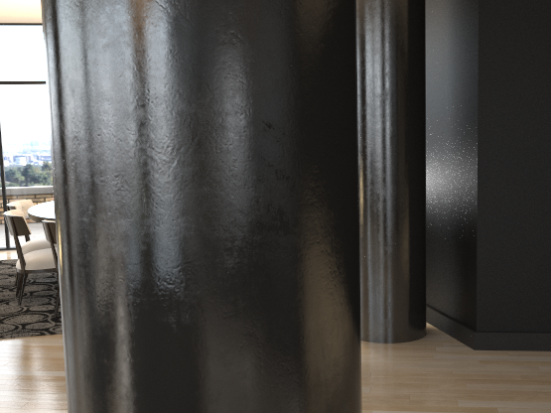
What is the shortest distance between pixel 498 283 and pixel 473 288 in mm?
180

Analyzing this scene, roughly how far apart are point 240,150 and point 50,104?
477mm

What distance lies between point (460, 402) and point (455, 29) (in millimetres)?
2574

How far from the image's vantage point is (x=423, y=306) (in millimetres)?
6160

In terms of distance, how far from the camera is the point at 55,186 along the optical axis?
2.18 m

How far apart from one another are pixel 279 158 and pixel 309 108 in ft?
0.52

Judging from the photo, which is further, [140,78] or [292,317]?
[292,317]

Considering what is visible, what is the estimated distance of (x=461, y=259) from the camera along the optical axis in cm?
601

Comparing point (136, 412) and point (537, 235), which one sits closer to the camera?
point (136, 412)

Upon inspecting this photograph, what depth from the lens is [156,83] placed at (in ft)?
6.68

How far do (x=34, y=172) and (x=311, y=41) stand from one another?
9266 mm

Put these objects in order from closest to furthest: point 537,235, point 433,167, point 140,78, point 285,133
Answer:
point 140,78, point 285,133, point 537,235, point 433,167

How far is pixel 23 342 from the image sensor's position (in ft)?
21.0

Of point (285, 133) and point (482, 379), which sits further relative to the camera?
point (482, 379)

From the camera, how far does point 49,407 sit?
16.2 ft

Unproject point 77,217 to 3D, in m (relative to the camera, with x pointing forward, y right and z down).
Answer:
(2.11, -0.47, 0.03)

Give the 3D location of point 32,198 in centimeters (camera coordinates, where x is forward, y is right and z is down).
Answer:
(1098, -301, -10)

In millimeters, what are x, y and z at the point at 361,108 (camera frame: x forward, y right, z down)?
(5958, 587, -661)

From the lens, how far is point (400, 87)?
19.3 ft

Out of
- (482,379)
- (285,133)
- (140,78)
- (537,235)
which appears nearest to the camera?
(140,78)

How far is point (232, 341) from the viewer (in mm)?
2142

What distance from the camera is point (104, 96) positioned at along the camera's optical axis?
2.04 m

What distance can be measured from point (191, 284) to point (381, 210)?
398 cm
